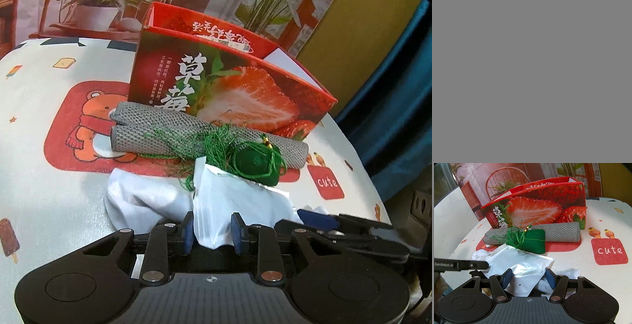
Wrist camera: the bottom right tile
[request] I want to know how far the cartoon-print table seen at column 601, row 215 is from the camera. Measure in mm. Roughly is fine.
[reply] 237 millimeters
[request] the depth at the desk seen at column 595, row 280 (mm)? Roughly is fine.
[reply] 126 millimeters
[request] The strawberry box seen at column 539, row 205 and the surface at column 487, row 181: which of them is farther from the lens?
[reply] the surface at column 487, row 181
[request] Tell me how far into the scene the surface at column 525, row 180 sits, measured from the camera. Measure in mm. Roughly is fine.
[reply] 527 millimeters
